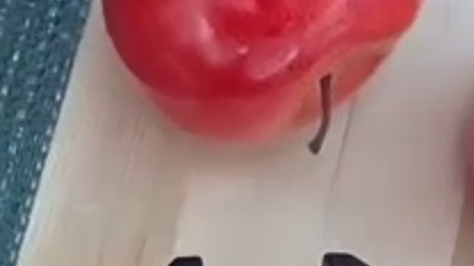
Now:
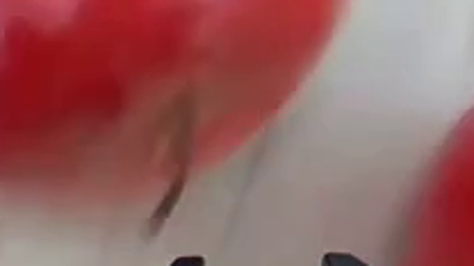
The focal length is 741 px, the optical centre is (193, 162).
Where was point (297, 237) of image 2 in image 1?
[390, 157]
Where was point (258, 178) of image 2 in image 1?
[358, 117]
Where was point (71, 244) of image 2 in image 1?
[235, 177]
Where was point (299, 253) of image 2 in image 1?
[393, 168]
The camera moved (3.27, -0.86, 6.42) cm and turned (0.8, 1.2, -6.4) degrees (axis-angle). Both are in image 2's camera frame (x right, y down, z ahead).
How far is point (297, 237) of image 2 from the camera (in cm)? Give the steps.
Same point in image 1: (390, 157)
Lens distortion: small
With the camera's turn undone = (390, 157) rotated by (-0.8, -1.2, 6.4) degrees = (372, 188)
Parallax in x = 372 − 297 = 75 px
Pixels from centre = 372 − 193 = 179 px
Depth = (focal length × move right − pixels from centre × move ahead) ÷ parallax = (741 × 3.27 − 179 × 6.42) ÷ 75 = (2423.07 − 1149.18) ÷ 75 = 1273.89 ÷ 75 = 17.0 cm
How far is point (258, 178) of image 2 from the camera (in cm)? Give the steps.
Same point in image 1: (358, 117)
Lens distortion: small
With the camera's turn undone = (358, 117) rotated by (-0.8, -1.2, 6.4) degrees = (345, 145)
Parallax in x = 345 − 258 = 87 px
Pixels from centre = 345 − 193 = 152 px
Depth = (focal length × move right − pixels from centre × move ahead) ÷ parallax = (741 × 3.27 − 152 × 6.42) ÷ 87 = (2423.07 − 975.84) ÷ 87 = 1447.23 ÷ 87 = 16.6 cm
